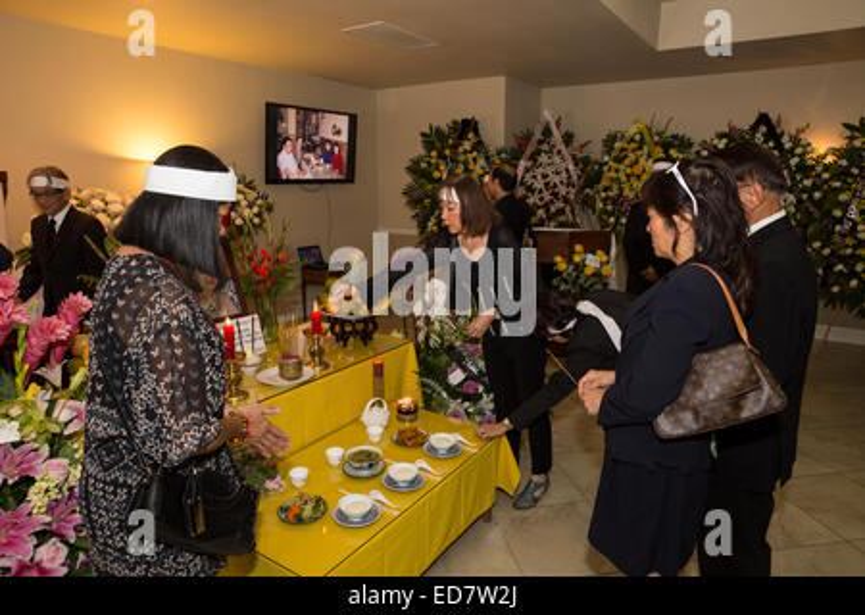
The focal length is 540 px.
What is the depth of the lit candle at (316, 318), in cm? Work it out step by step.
Opposite edges: (316, 301), (316, 334)
Actual size ~ 16.8 cm
Size in pixels = 334 - 301 = 33 px
Distance from the camera = focal length * actual size / size in pixels = 540 * 16.8 / 33 = 274.9 cm
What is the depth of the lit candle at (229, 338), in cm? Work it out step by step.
Opposite edges: (228, 319), (229, 360)
Actual size ~ 17.4 cm
Size in pixels = sqrt((229 - 228)**2 + (360 - 319)**2) = 41 px
Distance from the camera = focal length * actual size / size in pixels = 540 * 17.4 / 41 = 229.2 cm
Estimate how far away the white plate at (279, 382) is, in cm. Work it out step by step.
Opposite edges: (255, 377), (314, 375)
Actual size ~ 26.4 cm
Size in pixels = sqrt((314 - 255)**2 + (377 - 375)**2) = 59 px
Distance from the camera = focal length * actual size / size in pixels = 540 * 26.4 / 59 = 241.6 cm
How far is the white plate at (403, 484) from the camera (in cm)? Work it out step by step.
Opposite edges: (381, 484), (425, 483)
Actual size ~ 17.2 cm
Size in pixels = sqrt((425 - 381)**2 + (484 - 483)**2) = 44 px
Distance from the camera = focal length * actual size / size in pixels = 540 * 17.2 / 44 = 211.1 cm
